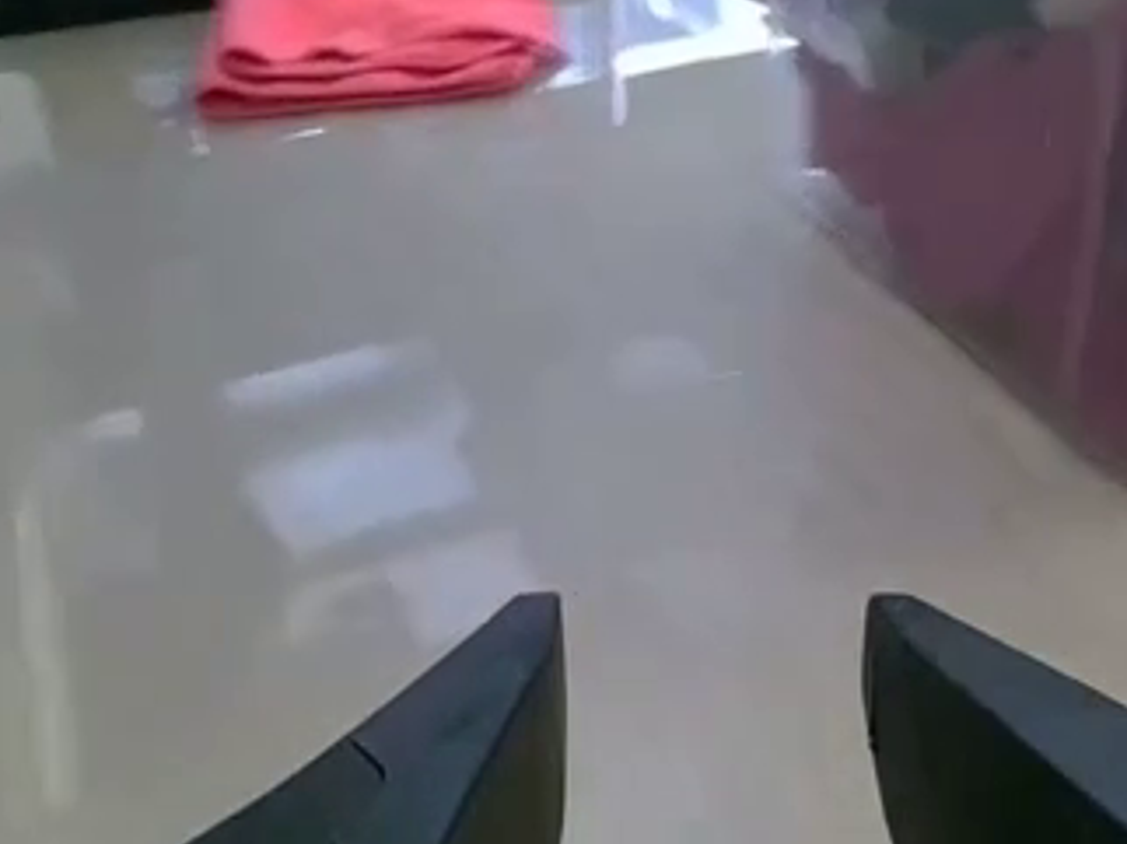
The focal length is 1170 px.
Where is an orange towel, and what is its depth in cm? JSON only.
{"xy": [428, 26], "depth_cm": 54.4}
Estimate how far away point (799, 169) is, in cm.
42.1
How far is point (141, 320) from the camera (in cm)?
36.1
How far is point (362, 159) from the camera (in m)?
0.458
